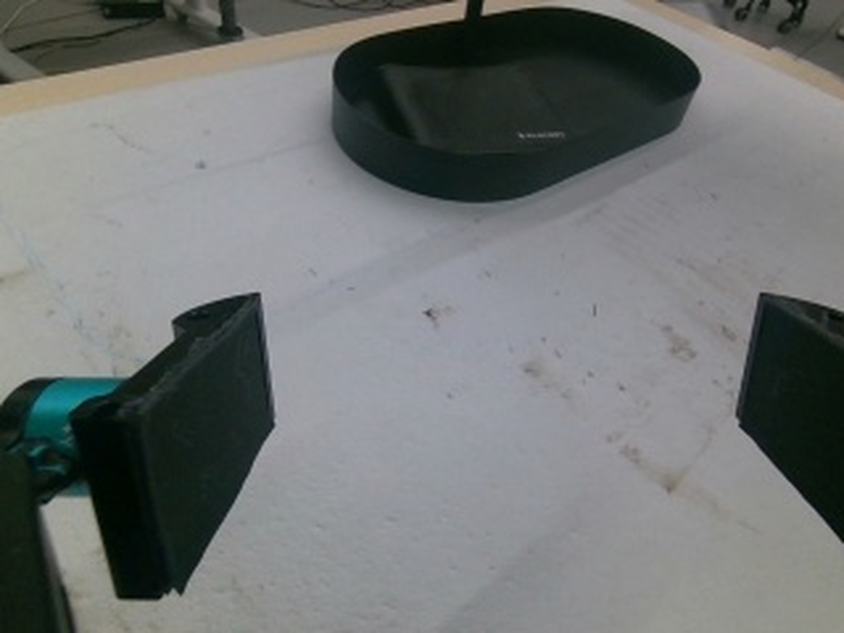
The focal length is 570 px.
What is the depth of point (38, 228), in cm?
25.5
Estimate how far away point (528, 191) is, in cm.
32.9
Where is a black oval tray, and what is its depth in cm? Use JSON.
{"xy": [476, 172], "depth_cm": 30.6}
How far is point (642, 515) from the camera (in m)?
0.20
